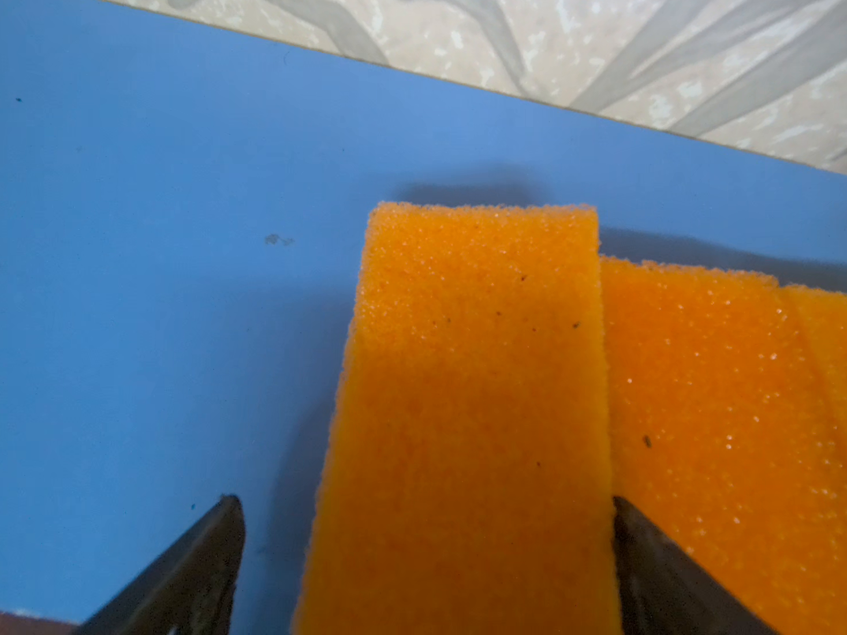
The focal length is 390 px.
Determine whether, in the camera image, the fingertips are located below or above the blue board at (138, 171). Below
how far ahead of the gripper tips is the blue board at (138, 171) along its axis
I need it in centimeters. 8.5 cm
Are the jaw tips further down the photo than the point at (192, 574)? No
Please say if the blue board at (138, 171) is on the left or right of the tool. Left
